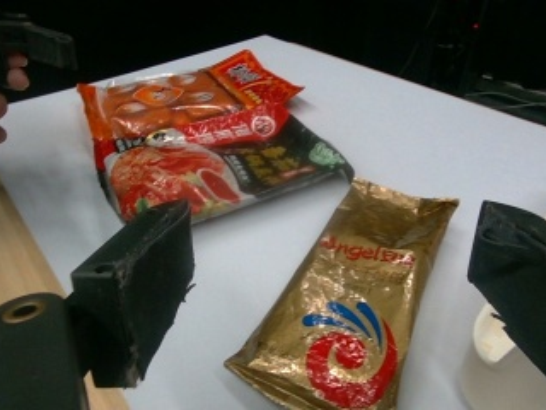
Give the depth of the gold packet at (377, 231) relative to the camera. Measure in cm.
The camera is 26.6 cm from the gold packet at (377, 231).
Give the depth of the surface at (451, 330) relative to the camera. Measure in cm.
The camera is 23.1 cm from the surface at (451, 330).
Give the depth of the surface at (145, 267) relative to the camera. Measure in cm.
The camera is 7.1 cm from the surface at (145, 267).
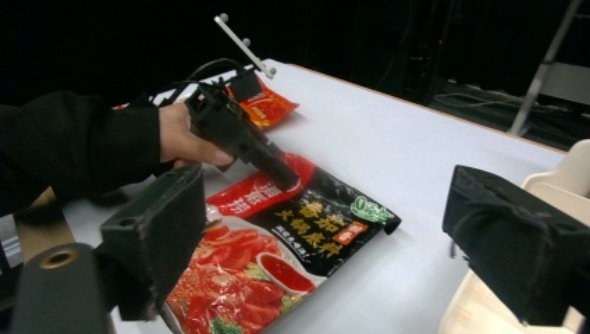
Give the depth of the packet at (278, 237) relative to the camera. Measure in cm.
The camera is 27.5 cm from the packet at (278, 237).
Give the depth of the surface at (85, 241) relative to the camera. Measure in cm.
The camera is 29.9 cm from the surface at (85, 241).
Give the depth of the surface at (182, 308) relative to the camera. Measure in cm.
The camera is 22.4 cm from the surface at (182, 308).
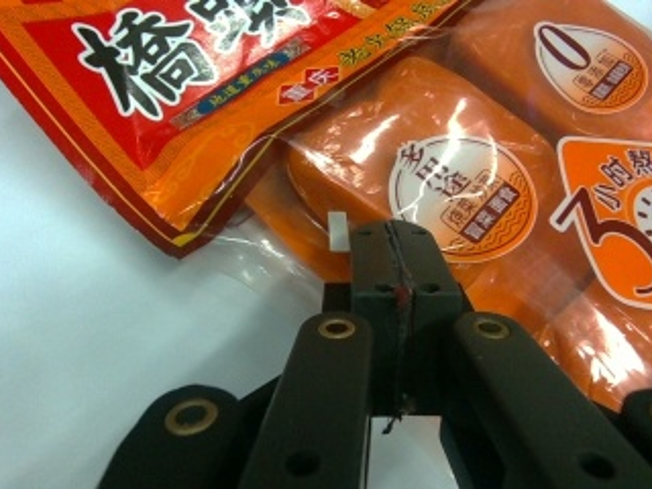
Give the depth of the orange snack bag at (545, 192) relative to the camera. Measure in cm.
The camera is 10.1 cm from the orange snack bag at (545, 192).
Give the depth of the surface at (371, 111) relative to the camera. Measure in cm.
The camera is 11.1 cm from the surface at (371, 111).
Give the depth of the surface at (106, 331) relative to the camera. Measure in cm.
The camera is 11.0 cm from the surface at (106, 331).
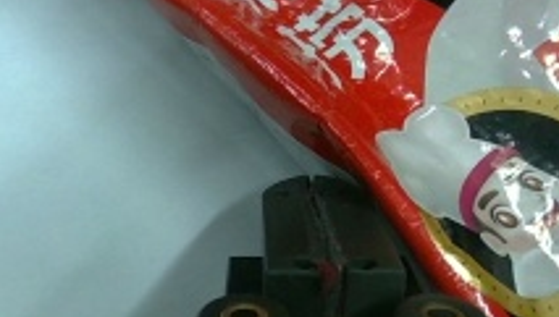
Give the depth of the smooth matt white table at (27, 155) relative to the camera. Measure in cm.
The camera is 11.7 cm from the smooth matt white table at (27, 155).
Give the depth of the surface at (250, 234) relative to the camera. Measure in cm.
The camera is 11.5 cm from the surface at (250, 234).
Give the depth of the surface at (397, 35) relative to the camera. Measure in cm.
The camera is 9.1 cm from the surface at (397, 35).
